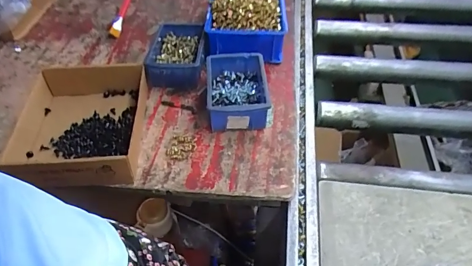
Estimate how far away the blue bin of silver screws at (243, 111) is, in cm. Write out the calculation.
Endpoints: (239, 53), (239, 130)
Actual size: about 12.5 cm
Apparent size = 130 - 53 = 77 px
Focal length: about 360 px
Depth = focal length * actual size / apparent size = 360 * 12.5 / 77 = 58.4 cm
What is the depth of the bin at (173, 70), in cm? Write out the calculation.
Endpoints: (174, 23), (174, 88)
Actual size: about 12.2 cm
Apparent size = 88 - 23 = 65 px
Depth = focal length * actual size / apparent size = 360 * 12.2 / 65 = 67.6 cm
